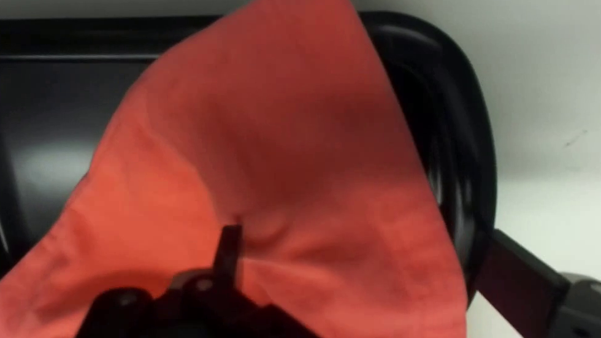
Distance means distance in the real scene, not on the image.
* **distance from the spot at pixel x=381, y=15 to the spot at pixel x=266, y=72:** 0.041 m.
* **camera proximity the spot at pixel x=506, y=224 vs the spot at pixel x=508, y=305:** The spot at pixel x=508, y=305.
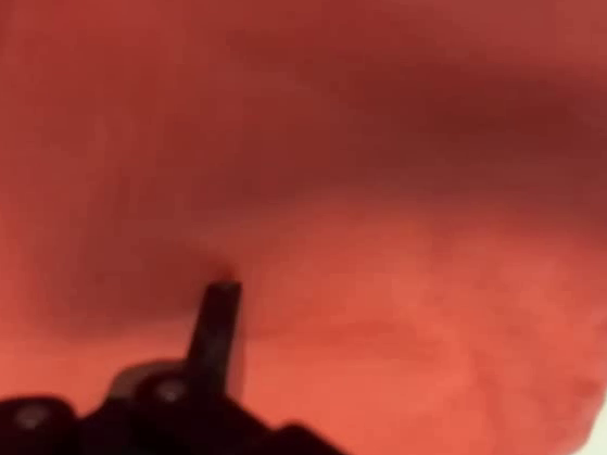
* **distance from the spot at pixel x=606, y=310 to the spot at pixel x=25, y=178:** 0.126 m.
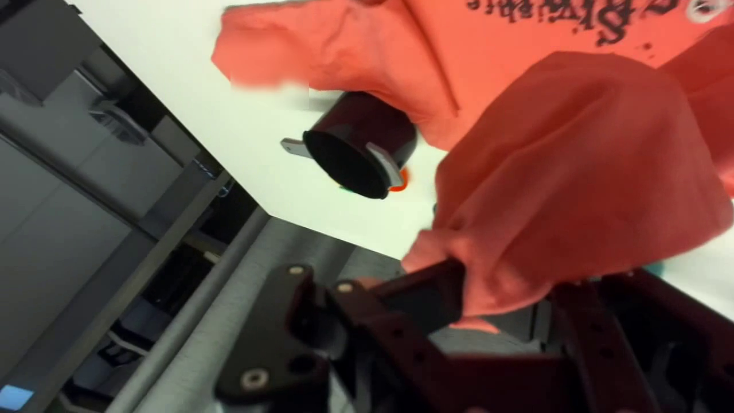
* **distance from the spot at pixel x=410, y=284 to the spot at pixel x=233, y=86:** 0.601 m.
